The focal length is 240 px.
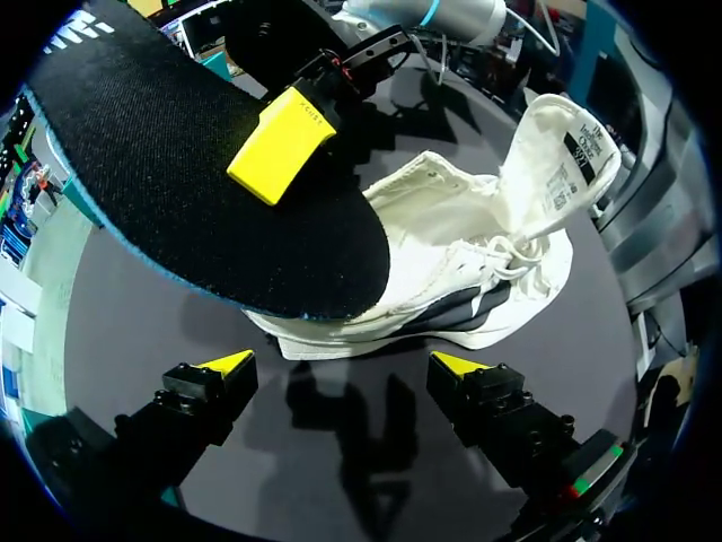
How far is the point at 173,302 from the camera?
0.206 meters

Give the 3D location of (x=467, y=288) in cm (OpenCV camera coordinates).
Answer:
(5.9, 0.9, 11.4)

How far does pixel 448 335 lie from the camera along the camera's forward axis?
0.563ft

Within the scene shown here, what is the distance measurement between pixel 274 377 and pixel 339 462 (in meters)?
0.088

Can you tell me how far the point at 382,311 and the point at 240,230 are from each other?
71 mm

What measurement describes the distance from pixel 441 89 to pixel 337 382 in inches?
23.17

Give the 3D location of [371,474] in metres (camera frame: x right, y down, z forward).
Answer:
(0.015, 0.161, 0.137)

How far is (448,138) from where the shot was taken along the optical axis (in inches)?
11.94

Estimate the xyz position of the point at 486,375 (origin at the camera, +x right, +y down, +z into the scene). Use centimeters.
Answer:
(4.9, 3.9, 7.2)

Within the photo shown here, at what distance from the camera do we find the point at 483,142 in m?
0.302

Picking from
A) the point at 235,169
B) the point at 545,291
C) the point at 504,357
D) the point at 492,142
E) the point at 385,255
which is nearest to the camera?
the point at 235,169

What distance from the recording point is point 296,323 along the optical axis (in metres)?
0.116

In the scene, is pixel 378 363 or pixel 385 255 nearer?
pixel 385 255

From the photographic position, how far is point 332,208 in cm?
9.8

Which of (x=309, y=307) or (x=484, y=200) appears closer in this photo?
(x=309, y=307)

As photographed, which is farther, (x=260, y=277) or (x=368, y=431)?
(x=368, y=431)

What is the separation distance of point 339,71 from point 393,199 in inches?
3.28

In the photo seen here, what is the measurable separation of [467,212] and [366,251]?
0.090 meters

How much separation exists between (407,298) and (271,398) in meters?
0.144

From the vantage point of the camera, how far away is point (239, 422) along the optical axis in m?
0.156

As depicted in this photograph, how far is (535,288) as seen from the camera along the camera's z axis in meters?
0.140

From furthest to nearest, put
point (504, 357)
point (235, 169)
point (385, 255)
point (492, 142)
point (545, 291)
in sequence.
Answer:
point (492, 142), point (504, 357), point (545, 291), point (385, 255), point (235, 169)

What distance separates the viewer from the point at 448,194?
13.3 cm
